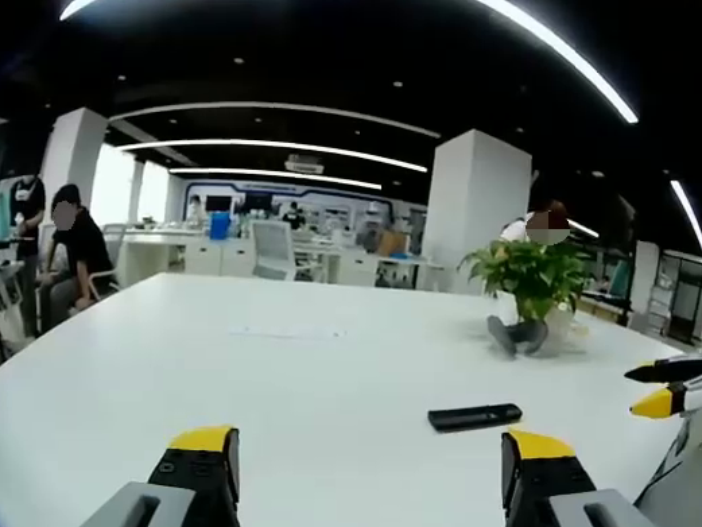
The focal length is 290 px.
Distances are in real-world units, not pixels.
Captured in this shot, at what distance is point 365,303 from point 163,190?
573.6 cm

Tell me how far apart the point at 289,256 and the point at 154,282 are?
4.434 ft

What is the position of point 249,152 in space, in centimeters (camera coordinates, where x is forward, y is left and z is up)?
(510.2, 201.0, 219.9)

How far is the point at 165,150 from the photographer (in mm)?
4474

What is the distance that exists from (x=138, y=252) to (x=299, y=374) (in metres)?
2.883

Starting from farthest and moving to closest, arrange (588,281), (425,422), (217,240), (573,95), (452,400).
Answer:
(217,240)
(573,95)
(588,281)
(452,400)
(425,422)

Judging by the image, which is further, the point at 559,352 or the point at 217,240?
the point at 217,240

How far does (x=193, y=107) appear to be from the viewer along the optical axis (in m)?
2.952

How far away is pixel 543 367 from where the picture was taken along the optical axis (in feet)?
1.683

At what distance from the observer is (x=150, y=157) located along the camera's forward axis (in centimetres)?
443.3

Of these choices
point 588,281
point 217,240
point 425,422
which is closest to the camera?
point 425,422

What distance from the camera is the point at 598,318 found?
1.099 m

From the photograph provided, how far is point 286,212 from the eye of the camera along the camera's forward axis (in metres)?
5.224

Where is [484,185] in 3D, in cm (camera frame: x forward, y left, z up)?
(301.9, -154.5, 95.4)

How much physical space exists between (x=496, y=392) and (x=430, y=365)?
14.2 centimetres

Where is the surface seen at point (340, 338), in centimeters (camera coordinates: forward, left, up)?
(61.0, 2.5, -16.5)

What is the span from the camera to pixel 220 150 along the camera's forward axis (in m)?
4.967

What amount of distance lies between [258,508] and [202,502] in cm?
19.6

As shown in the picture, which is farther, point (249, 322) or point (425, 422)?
point (249, 322)

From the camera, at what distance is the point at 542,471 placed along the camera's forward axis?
5.7cm

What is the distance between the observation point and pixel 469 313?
0.965 m

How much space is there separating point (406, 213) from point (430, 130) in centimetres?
191.0

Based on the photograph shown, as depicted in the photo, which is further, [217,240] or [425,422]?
[217,240]
